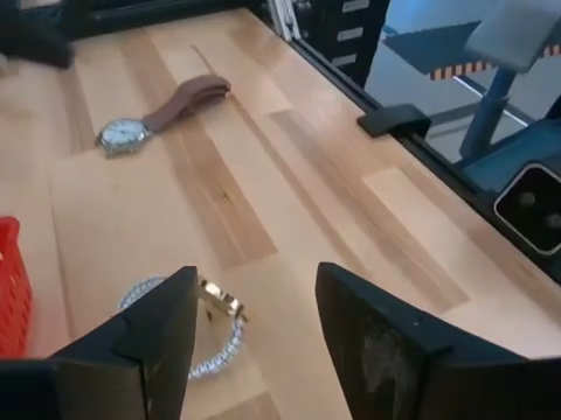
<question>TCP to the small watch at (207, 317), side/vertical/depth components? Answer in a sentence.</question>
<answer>You'd move 2cm left, 7cm down and 8cm forward.</answer>
